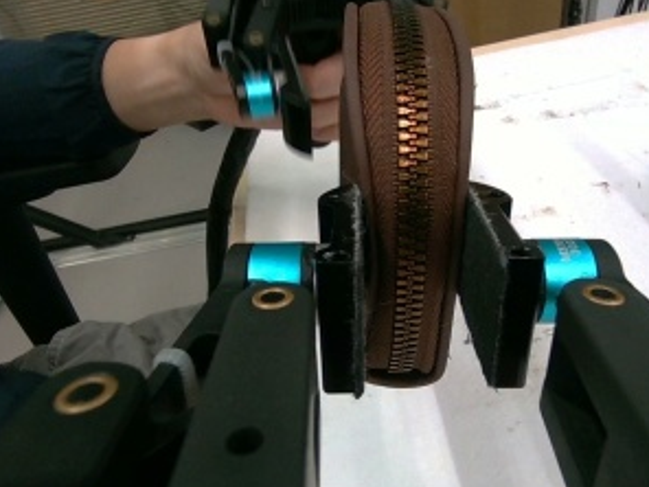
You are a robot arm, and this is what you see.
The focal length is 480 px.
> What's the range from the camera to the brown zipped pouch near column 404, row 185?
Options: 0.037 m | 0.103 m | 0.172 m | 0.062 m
0.103 m
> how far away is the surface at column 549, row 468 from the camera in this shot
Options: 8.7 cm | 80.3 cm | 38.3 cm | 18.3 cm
18.3 cm
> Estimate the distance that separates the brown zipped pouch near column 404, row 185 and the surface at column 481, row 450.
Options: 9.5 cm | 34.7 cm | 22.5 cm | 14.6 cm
14.6 cm
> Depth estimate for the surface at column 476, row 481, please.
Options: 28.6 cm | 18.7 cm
18.7 cm
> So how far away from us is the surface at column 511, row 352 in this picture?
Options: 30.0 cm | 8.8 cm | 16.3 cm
8.8 cm
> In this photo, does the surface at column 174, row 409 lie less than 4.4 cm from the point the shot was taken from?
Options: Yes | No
No
